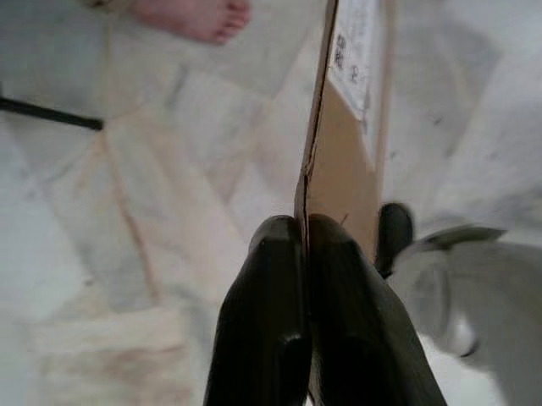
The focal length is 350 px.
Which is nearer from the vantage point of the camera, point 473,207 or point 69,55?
point 473,207

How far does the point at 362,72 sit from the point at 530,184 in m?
0.600

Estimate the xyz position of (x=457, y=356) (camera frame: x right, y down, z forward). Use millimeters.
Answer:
(142, 119, 259)

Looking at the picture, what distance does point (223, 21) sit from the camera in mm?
675

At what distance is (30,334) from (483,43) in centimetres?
117.2

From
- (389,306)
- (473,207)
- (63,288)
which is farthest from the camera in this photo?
(63,288)

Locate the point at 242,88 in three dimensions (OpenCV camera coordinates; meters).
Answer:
(-0.058, -0.225, 0.682)

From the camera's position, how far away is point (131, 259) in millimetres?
733

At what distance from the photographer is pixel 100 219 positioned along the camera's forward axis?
0.765 meters

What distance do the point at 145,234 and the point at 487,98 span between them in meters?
0.709

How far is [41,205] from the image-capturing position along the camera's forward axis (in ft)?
2.700

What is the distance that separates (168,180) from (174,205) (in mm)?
55

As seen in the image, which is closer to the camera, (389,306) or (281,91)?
(389,306)

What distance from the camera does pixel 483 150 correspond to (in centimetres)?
60.2

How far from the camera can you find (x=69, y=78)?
85.1 cm

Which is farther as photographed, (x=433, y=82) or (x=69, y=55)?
(x=69, y=55)

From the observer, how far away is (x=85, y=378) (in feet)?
2.655

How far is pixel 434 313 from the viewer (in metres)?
0.275

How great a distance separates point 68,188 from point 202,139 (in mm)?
369

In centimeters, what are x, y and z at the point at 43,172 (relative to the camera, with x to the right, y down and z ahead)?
(-55.4, -6.9, 82.9)

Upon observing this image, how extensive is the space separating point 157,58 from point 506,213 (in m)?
0.764

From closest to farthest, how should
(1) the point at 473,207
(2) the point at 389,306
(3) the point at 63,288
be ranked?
(2) the point at 389,306
(1) the point at 473,207
(3) the point at 63,288

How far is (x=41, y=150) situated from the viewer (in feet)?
2.748
